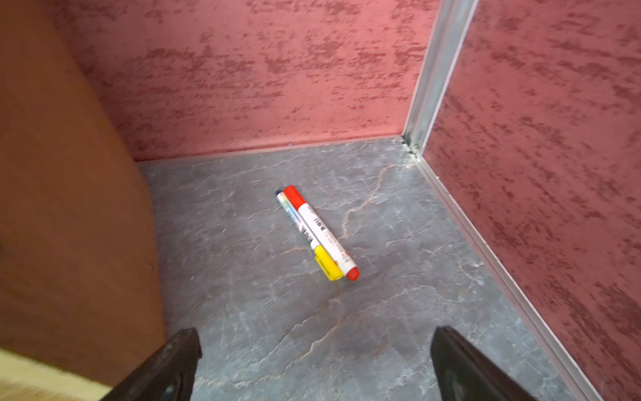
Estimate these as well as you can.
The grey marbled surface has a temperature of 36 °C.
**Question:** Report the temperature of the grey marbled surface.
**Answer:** The grey marbled surface is at 36 °C.

**Question:** Depth of pixel (141,273) from the viewer? (in mm)
**Answer:** 229

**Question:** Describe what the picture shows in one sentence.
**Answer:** Two markers, one with red ends and one with a yellow cap, lie side by side on a grey marbled surface bordered by reddish panels, with dark gripper tips at the bottom edge.

**Question:** How far from the camera would you say the red-capped marker at (320,231) is? (in mm)
**Answer:** 290

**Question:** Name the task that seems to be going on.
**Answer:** Probably picking up a marker.

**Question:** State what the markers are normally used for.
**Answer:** Writing or drawing.

